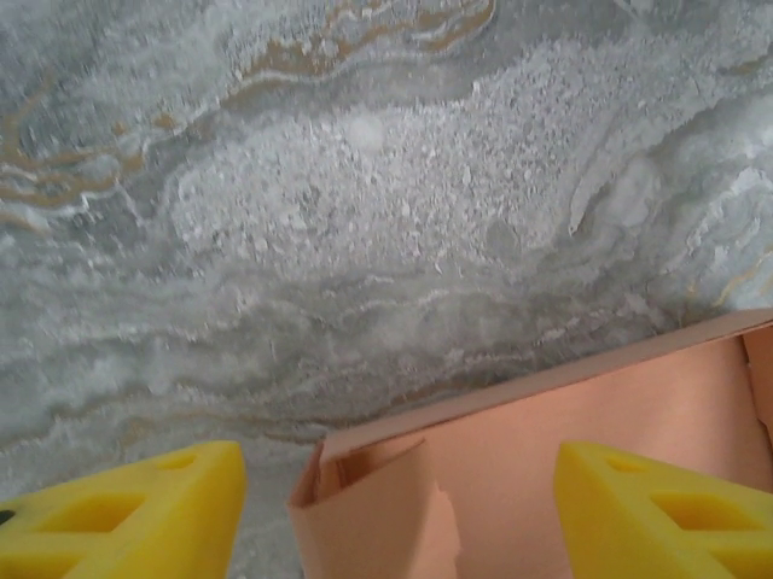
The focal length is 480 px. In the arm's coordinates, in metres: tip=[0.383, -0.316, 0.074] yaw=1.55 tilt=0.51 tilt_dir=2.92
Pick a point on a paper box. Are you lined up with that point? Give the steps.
Paper box: at (379, 491)
Spot straight below the gripper: (384, 426)
Gap right in the picture: about -0.002 m
Gap up in the picture: about -0.012 m
Picture right, in the arm's axes = (cos(yaw), sin(yaw)) = (cos(1.55), sin(1.55)) = (0.021, 1.000)
Picture up, in the arm's axes = (-sin(yaw), cos(yaw)) = (-1.000, 0.021)
Move = gap right * picture right + gap up * picture up = -0.002 * (0.021, 1.000) + (-0.012) * (-1.000, 0.021) = (0.012, -0.002) m
Target = tip + move = (0.383, -0.316) + (0.012, -0.002) = (0.395, -0.318) m
Length of the move = sqrt(0.012^2 + (-0.002)^2) = 0.012 m
Lined up (within 0.02 m)? 0.012 < 0.02, so yes
